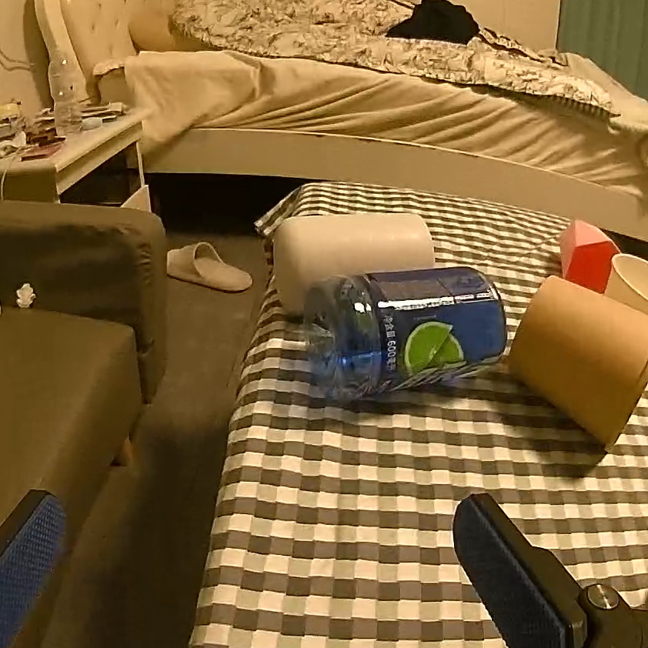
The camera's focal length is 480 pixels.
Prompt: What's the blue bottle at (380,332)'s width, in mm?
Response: 63

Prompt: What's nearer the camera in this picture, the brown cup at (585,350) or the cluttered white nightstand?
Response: brown cup

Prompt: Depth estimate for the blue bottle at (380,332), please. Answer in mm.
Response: 233

